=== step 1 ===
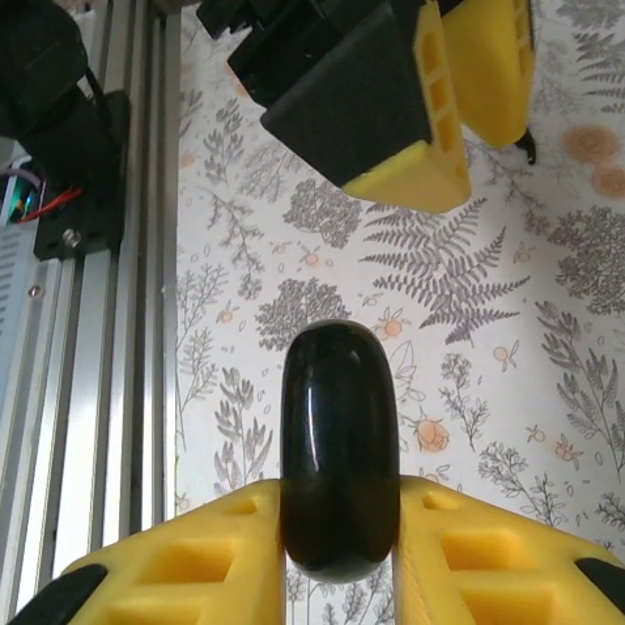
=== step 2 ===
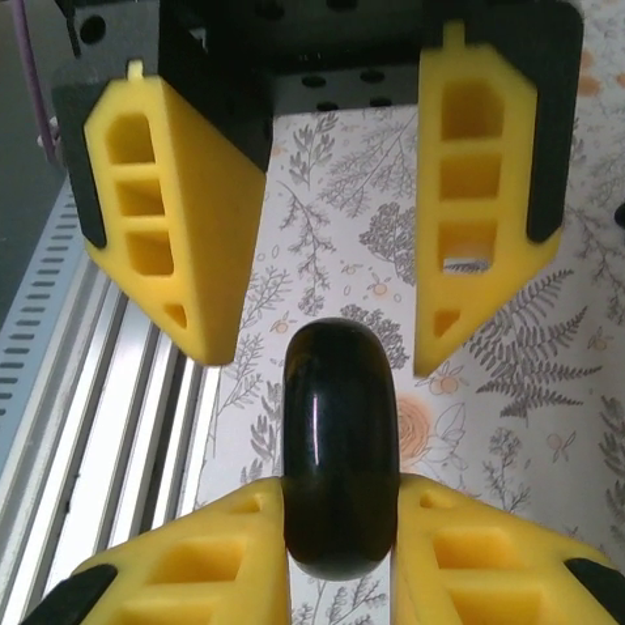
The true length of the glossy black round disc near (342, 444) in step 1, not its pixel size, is 4.4 centimetres.
